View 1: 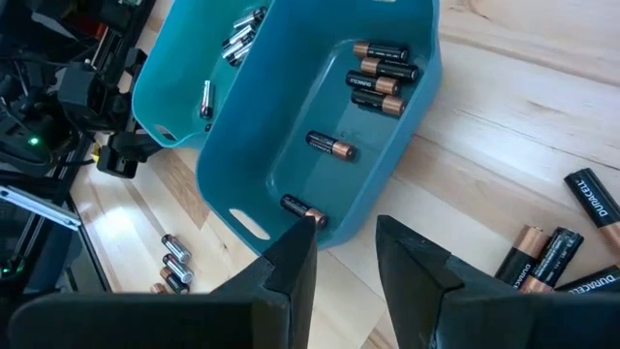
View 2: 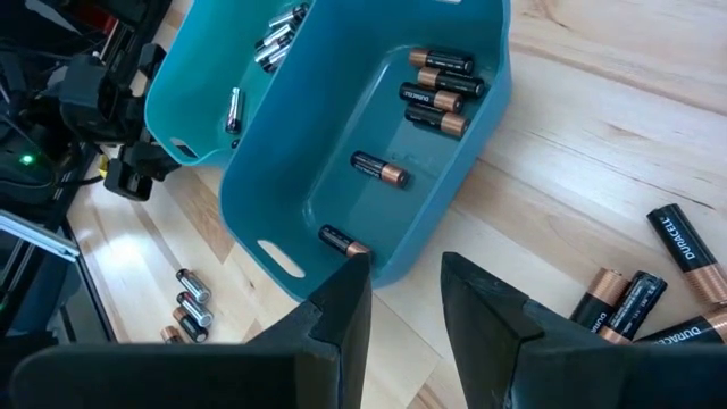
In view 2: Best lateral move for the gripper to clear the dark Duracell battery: left.
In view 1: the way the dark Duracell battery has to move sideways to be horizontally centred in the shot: left.
